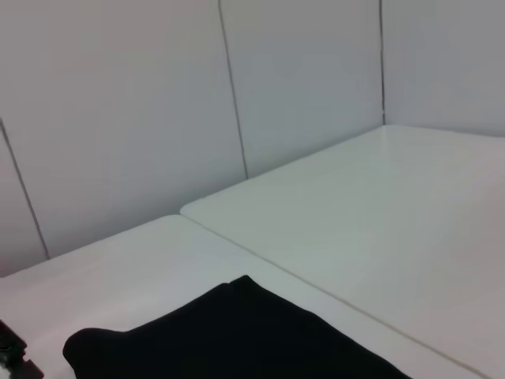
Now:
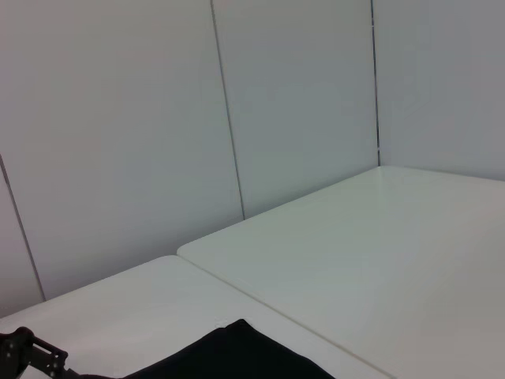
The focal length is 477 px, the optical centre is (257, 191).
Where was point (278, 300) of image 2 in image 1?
[283, 257]
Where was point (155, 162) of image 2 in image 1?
[156, 120]
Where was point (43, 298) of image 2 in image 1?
[47, 256]
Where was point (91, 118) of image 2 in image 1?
[90, 73]
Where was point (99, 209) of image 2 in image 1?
[100, 168]
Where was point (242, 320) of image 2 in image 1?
[246, 276]
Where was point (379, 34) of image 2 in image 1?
out of view
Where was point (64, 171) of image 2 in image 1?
[63, 129]
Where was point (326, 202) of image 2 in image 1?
[330, 162]
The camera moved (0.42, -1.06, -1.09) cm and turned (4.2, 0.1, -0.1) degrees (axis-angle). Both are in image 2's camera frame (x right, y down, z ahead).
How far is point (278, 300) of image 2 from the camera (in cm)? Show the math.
Same point in image 1: (283, 257)
Lens distortion: small
Without the rotation = (283, 257) rotated by (-4.2, -0.1, 0.1) degrees = (282, 293)
Parallax in y = 293 - 300 = -7 px, too small to triangulate
Depth ≈ 64.2 cm
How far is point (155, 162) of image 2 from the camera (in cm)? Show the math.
Same point in image 1: (156, 120)
Lens distortion: small
Without the rotation = (156, 120) rotated by (-4.2, -0.1, 0.1) degrees = (156, 155)
Parallax in y = 155 - 162 = -7 px, too small to triangulate
Depth ≈ 85.6 cm
